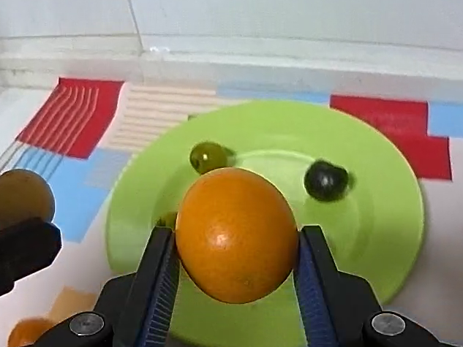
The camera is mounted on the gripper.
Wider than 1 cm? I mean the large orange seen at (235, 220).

yes

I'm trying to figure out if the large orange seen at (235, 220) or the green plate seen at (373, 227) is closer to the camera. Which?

the large orange

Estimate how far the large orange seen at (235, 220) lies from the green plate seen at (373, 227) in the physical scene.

They're about 19.9 cm apart.

